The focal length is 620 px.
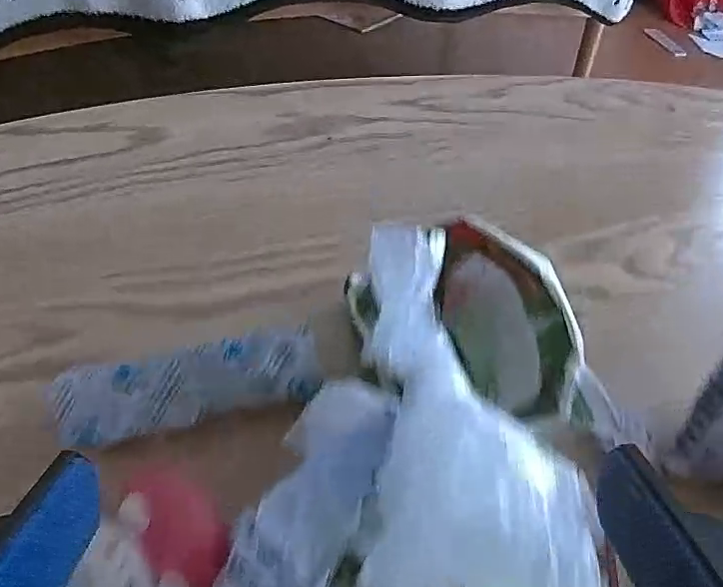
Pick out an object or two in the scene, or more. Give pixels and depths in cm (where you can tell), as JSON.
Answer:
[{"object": "crumpled clear plastic bag", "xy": [459, 484]}, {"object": "small pink-and-purple toy", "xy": [148, 562], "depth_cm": 16.7}]

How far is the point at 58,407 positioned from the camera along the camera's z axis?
0.21 metres

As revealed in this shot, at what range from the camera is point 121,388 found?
0.22 meters

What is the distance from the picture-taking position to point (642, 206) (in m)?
0.38

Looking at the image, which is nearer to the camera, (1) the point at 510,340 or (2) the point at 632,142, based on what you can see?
(1) the point at 510,340

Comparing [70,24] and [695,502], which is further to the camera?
[70,24]

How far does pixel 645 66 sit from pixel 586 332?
1.62 meters

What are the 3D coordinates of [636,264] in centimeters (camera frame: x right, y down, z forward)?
(16.2, -1.7, 33.6)

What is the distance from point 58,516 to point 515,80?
455 mm

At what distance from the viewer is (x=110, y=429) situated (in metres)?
0.22

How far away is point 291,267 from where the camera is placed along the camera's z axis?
0.30 m

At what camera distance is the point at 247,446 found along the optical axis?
0.23 m

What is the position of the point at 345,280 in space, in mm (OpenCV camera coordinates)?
(-8, -7, 300)

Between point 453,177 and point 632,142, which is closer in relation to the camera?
point 453,177

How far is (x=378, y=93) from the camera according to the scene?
41.4cm

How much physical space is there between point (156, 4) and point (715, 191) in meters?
0.70

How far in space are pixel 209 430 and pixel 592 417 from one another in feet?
0.55

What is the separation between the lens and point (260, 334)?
232 mm
